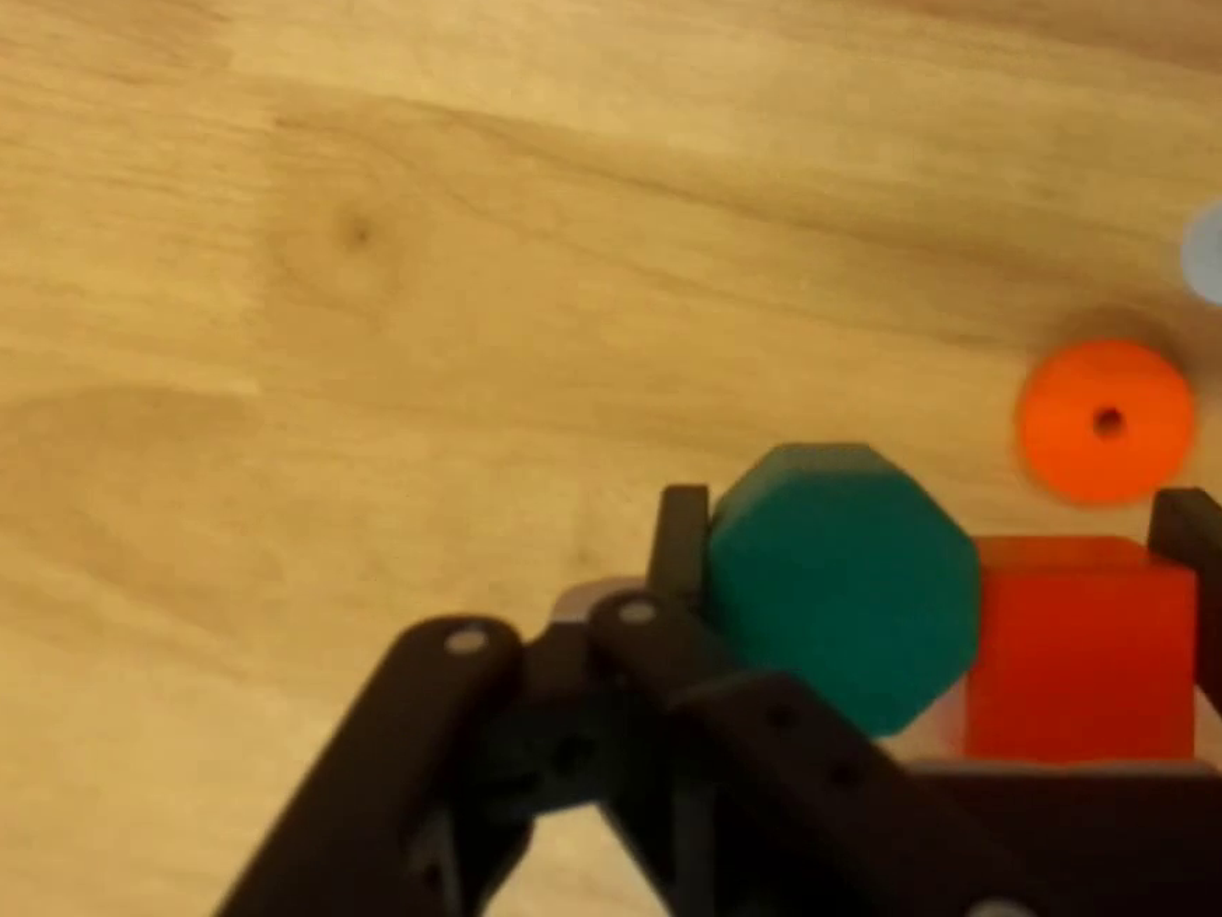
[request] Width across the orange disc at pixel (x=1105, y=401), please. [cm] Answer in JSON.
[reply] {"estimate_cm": 4}
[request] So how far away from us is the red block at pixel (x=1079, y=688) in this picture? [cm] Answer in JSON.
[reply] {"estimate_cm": 14}
